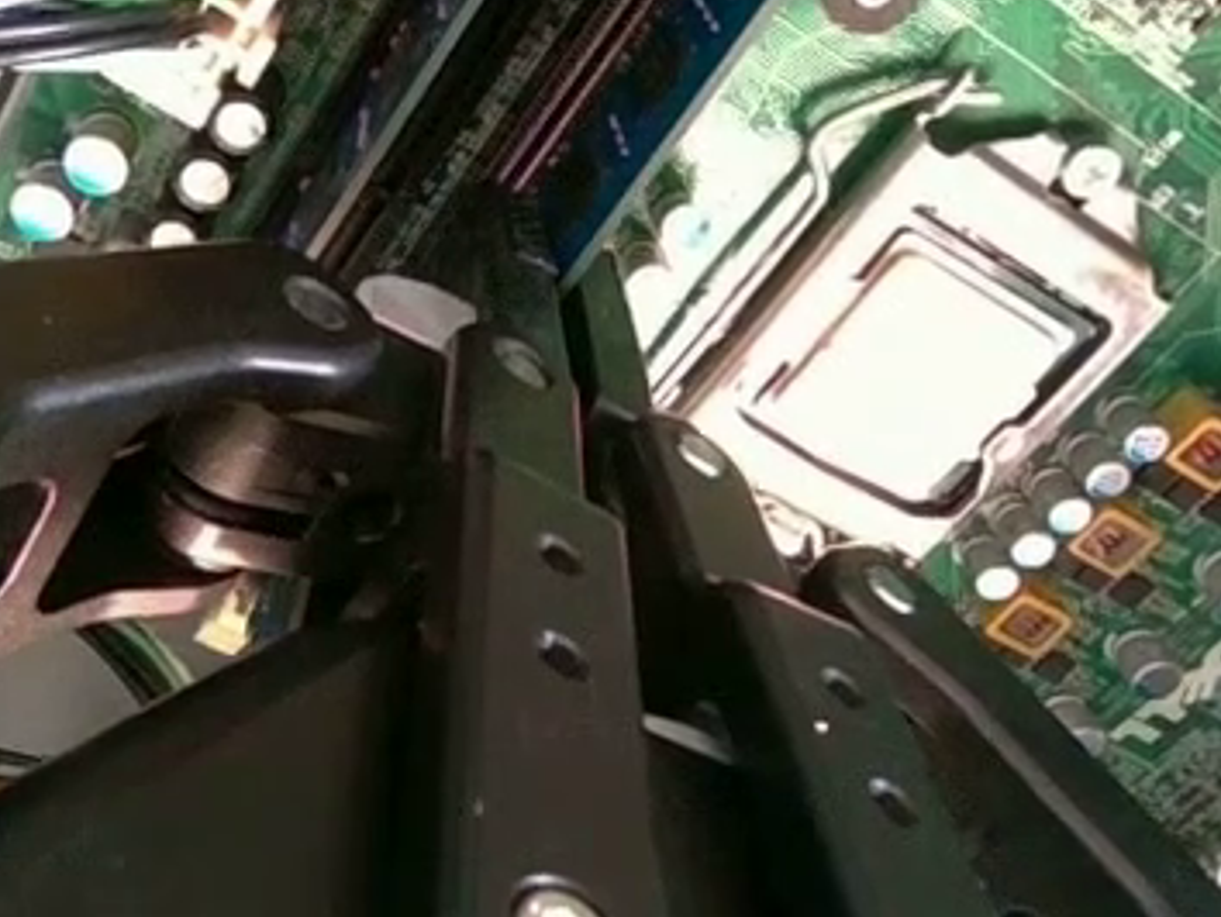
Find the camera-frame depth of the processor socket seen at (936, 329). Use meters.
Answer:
0.180 meters
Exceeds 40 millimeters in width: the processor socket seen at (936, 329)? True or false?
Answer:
true
